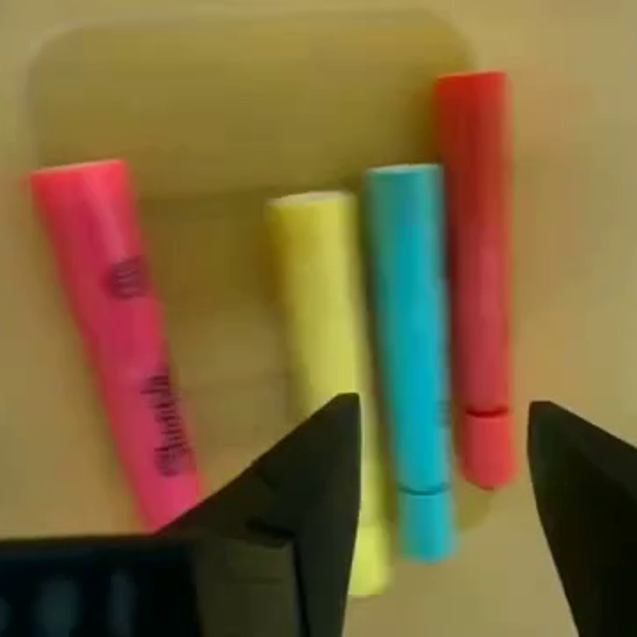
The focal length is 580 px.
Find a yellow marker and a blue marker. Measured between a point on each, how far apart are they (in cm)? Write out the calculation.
Yellow marker: at (314, 218), depth ≈ 13.1 cm
Blue marker: at (404, 186), depth ≈ 13.6 cm
Difference across the image ≈ 2.2 cm
Depth difference = 13.6 - 13.1 = 0.5 cm
Straight-line distance = sqrt(difference across the image^2 + depth difference^2) = sqrt(2.2^2 + 0.5^2) = 2.3 cm
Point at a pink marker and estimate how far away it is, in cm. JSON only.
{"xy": [82, 193], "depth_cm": 11.2}
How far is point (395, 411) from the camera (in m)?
0.158
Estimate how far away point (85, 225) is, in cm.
11.3
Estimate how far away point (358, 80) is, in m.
0.142
